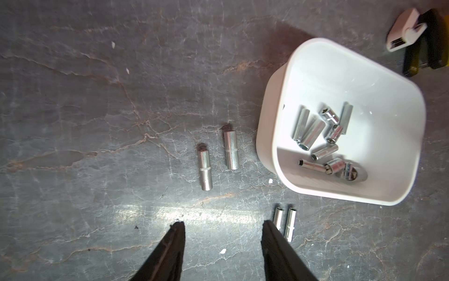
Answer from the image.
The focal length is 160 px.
the short socket near x=334, y=134 lateral offset from jaws (inches; positive means right) = 7.1
end effector to the short socket near x=334, y=134 axial (inches) = 6.6
Wrist image vertical direction from the gripper's centerline for the white storage box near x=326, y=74 = up
side offset from the fingertips to the white storage box (inches; positive means right) = 5.9
